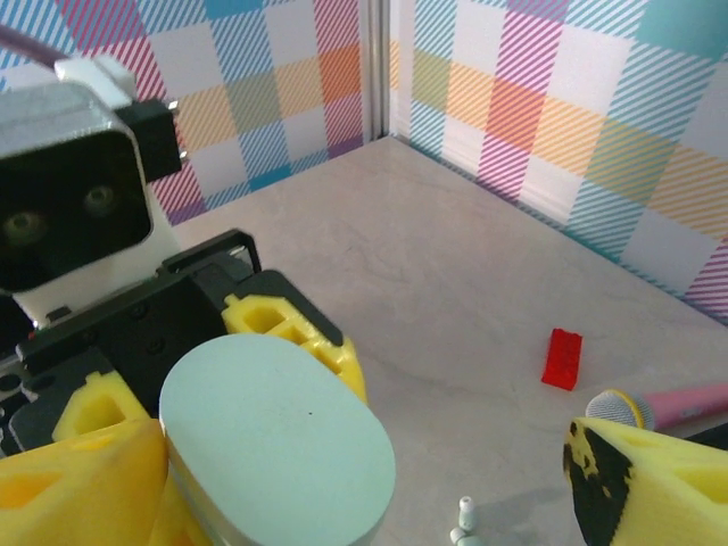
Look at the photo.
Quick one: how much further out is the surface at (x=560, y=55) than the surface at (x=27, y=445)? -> approximately 45.5 cm
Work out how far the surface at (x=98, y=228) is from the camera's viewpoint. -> approximately 11.7 cm
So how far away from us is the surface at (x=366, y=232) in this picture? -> approximately 66.9 cm
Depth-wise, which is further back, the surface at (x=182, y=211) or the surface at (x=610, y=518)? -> the surface at (x=182, y=211)
